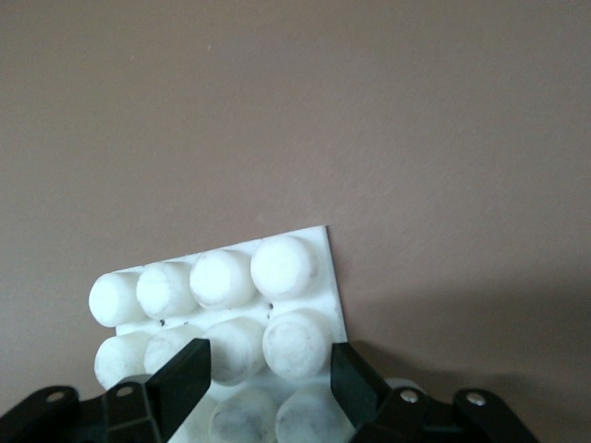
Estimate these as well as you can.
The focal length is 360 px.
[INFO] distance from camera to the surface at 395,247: 15.7 cm
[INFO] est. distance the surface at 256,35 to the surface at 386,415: 19.3 cm
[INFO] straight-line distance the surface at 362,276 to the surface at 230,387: 7.8 cm
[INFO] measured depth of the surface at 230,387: 16.0 cm
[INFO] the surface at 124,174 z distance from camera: 22.6 cm
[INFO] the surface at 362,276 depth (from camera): 16.1 cm
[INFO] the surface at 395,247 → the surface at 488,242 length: 3.6 cm
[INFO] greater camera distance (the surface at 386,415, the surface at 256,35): the surface at 256,35
